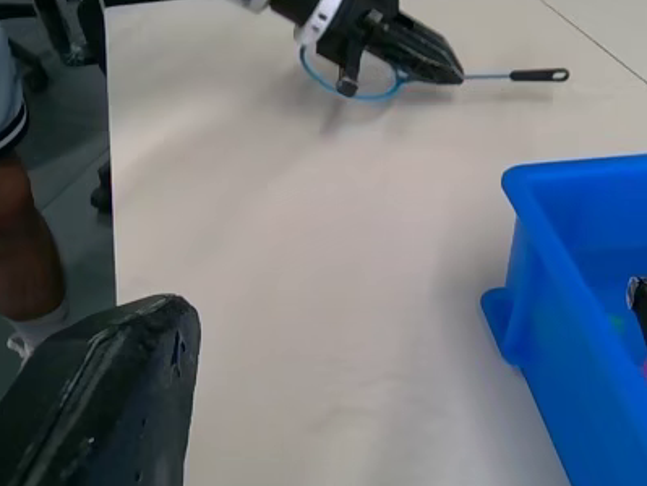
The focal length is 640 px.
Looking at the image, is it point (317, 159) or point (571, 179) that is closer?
point (571, 179)

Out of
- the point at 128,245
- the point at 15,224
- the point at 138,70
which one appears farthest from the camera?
the point at 15,224

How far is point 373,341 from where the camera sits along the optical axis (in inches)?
11.88

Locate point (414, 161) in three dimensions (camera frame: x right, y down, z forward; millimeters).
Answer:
(58, -52, 400)

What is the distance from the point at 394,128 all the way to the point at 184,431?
0.36m

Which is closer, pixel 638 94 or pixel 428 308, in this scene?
pixel 428 308

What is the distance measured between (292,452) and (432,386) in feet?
0.22

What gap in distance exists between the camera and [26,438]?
0.193ft

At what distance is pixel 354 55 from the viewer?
39.7cm

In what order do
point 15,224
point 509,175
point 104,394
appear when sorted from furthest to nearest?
point 15,224
point 509,175
point 104,394

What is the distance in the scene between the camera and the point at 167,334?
3.31 inches

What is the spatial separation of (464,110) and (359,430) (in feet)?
0.83

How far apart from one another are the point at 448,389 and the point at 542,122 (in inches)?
8.92

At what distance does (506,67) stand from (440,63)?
0.09m

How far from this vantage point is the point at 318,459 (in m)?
0.26

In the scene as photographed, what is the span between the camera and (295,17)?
39.4cm

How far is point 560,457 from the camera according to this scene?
0.809ft

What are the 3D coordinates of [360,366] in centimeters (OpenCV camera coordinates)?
(1.7, 5.7, 29.2)

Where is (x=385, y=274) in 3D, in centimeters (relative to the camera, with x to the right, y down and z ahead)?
(3.3, 1.7, 33.2)

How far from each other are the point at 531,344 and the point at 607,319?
6.3cm

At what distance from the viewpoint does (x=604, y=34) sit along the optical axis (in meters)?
0.52

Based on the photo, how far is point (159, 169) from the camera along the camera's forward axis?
405mm

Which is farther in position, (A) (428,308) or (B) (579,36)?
(B) (579,36)
